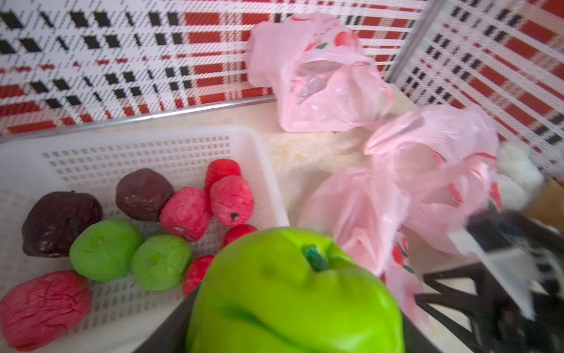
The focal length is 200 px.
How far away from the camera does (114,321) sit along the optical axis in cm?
25.6

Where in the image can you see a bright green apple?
(293, 290)

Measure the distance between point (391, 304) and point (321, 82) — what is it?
0.56 metres

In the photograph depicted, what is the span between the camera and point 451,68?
0.62 meters

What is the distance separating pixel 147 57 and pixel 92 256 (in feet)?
1.18

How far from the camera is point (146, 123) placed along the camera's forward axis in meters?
0.44

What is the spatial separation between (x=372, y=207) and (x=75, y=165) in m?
0.43

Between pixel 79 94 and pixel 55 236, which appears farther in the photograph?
pixel 79 94

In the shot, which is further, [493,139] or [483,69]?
[483,69]

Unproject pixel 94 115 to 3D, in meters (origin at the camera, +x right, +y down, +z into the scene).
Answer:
(-0.416, -0.121, 0.435)

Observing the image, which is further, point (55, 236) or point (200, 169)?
point (200, 169)

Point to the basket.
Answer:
(182, 131)

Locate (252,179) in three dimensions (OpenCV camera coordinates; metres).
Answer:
(-0.051, 0.009, 0.334)

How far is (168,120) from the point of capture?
46.0 centimetres

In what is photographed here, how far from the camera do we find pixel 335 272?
0.07m

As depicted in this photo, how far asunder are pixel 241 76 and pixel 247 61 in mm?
60

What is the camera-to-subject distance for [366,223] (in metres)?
0.26

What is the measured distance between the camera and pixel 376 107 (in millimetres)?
517

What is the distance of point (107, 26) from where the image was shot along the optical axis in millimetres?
342
